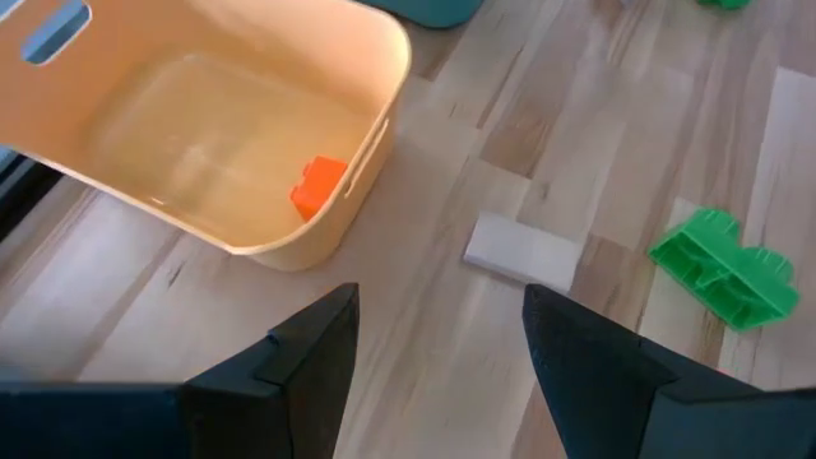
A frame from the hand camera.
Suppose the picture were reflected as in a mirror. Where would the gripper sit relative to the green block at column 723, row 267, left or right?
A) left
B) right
B) right

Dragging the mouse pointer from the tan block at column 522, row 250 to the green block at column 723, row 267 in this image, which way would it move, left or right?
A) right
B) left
A) right

